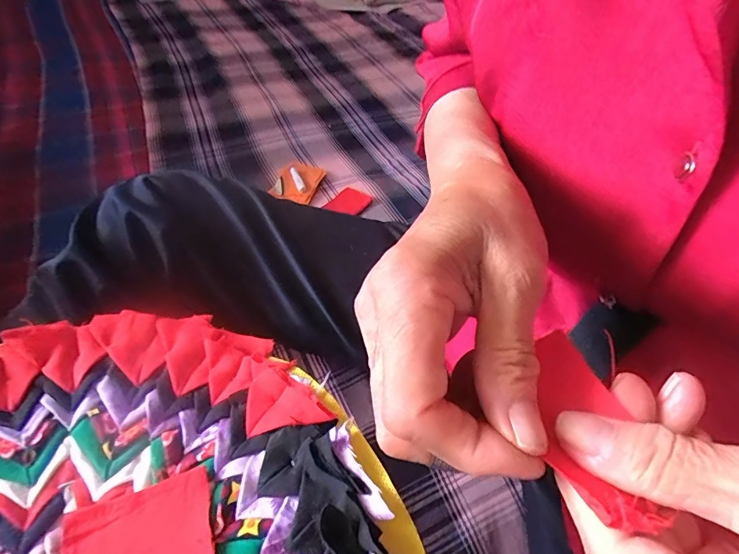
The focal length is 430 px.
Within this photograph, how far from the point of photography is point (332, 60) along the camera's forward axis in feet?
3.220

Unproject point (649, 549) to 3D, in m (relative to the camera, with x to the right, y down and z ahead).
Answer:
(0.081, 0.079, 0.125)

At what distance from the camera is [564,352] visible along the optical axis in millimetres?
178

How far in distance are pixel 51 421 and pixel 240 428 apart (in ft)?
0.292

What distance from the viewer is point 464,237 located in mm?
156

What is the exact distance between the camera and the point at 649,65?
18.3cm

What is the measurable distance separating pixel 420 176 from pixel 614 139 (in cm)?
51.2

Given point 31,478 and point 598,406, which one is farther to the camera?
point 31,478

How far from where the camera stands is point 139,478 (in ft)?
0.602

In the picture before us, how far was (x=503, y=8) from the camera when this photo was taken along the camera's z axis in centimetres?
22.4

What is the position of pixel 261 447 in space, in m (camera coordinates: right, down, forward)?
(-0.046, 0.073, 0.185)

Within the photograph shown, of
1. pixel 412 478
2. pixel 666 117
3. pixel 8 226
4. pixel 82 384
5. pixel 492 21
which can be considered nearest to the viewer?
pixel 666 117

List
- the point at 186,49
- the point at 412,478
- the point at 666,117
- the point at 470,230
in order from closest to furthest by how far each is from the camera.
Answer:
the point at 470,230 → the point at 666,117 → the point at 412,478 → the point at 186,49

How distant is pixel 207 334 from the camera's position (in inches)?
8.74

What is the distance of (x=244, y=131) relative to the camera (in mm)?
784

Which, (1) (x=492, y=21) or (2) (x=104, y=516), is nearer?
(2) (x=104, y=516)

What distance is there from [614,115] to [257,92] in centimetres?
82.1

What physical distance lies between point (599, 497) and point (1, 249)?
793 millimetres

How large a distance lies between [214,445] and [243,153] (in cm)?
65.7

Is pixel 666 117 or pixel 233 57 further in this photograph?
pixel 233 57

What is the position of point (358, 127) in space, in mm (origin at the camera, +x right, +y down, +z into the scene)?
(-20, -277, 801)

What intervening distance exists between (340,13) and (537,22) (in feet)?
3.618

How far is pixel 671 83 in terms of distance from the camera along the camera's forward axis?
0.177 m
